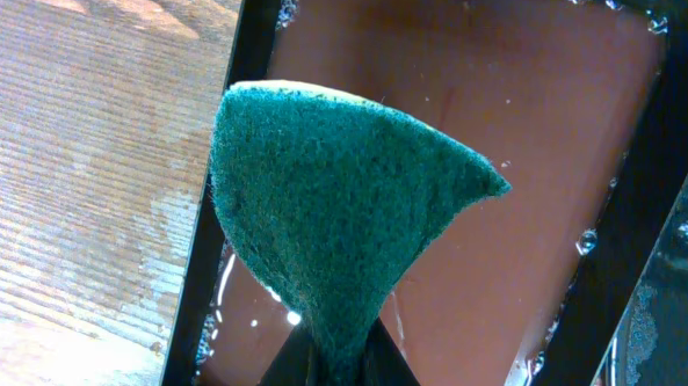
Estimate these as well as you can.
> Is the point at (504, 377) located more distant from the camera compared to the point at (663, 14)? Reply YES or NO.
YES
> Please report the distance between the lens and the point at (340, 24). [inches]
7.1
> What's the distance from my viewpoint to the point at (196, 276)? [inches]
6.9
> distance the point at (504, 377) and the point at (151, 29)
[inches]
10.2
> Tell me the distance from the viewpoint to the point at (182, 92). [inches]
7.7
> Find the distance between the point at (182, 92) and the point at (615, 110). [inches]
8.3
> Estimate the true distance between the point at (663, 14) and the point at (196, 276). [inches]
9.4
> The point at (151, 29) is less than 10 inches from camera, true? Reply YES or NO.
YES
